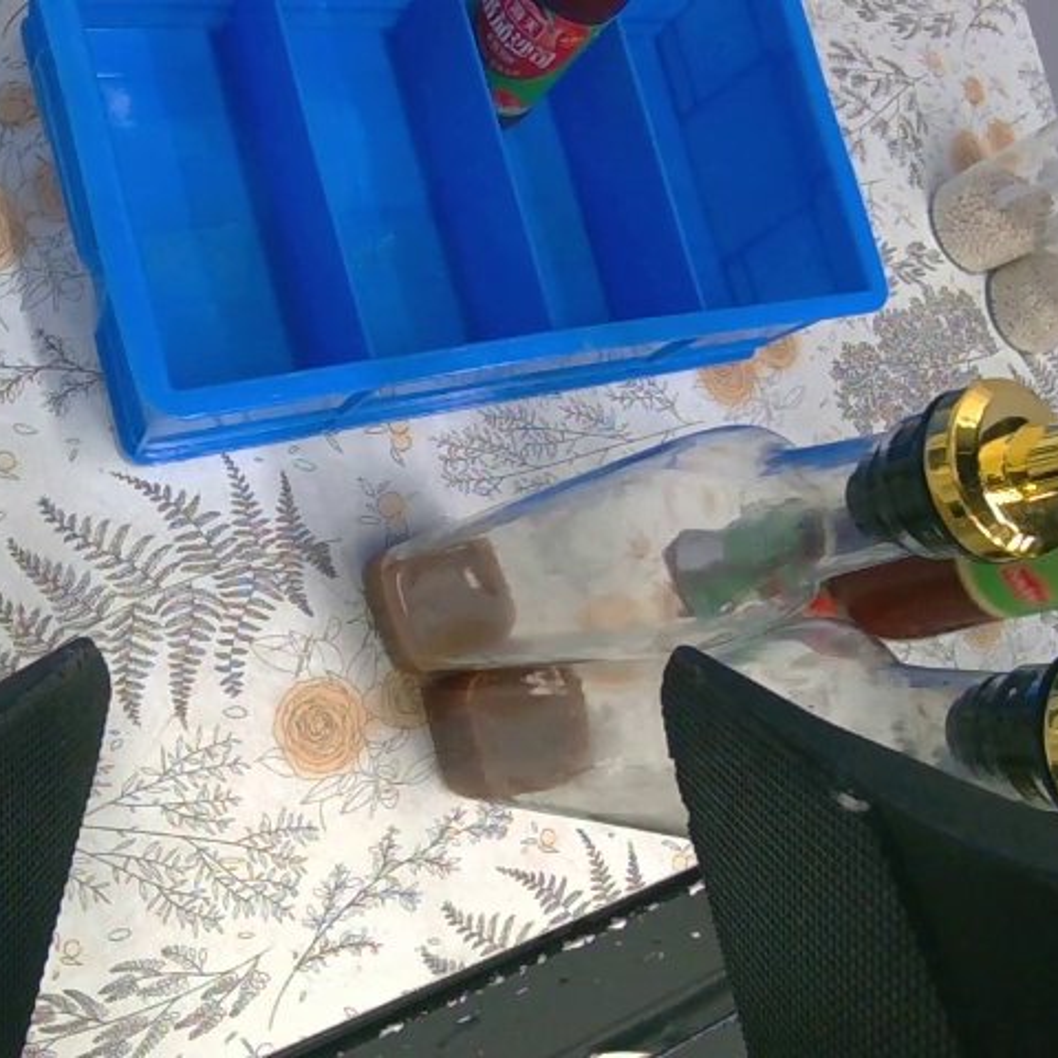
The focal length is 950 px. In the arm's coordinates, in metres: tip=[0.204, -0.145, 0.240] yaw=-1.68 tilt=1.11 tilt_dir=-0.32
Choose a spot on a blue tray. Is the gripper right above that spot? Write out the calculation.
Blue tray: at (283, 298)
Going straight down, the gripper lands at: (158, 700)
Error right in the picture ≈ 0.041 m
Error up in the picture ≈ 0.166 m
Picture right, in the arm's axes = (cos(yaw), sin(yaw)) = (cos(-1.68), sin(-1.68)) = (-0.109, -0.994)
Picture up, in the arm's axes = (-sin(yaw), cos(yaw)) = (0.994, -0.109)
Move = error right * picture right + error up * picture up = 0.041 * (-0.109, -0.994) + 0.166 * (0.994, -0.109) = (0.161, -0.059) m
Goal = tip + move = (0.204, -0.145) + (0.161, -0.059) = (0.365, -0.204) m
Length of the move = sqrt(0.161^2 + (-0.059)^2) = 0.171 m
Lined up (within 0.02 m)? 0.171 >= 0.02, so no
